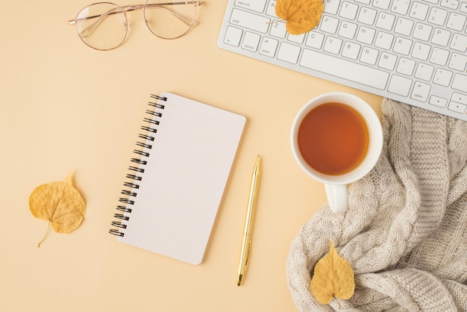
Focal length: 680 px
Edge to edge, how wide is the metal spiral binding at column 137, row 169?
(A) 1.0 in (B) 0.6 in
B
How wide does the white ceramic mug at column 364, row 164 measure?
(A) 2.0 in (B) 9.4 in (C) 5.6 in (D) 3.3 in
D
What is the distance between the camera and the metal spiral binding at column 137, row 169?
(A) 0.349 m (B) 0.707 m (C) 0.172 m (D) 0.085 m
B
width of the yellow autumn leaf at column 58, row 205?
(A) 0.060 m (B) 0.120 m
A
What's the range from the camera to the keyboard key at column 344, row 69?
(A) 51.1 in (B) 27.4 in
B
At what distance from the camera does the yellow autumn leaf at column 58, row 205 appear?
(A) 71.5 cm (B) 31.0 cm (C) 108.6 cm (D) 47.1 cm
A
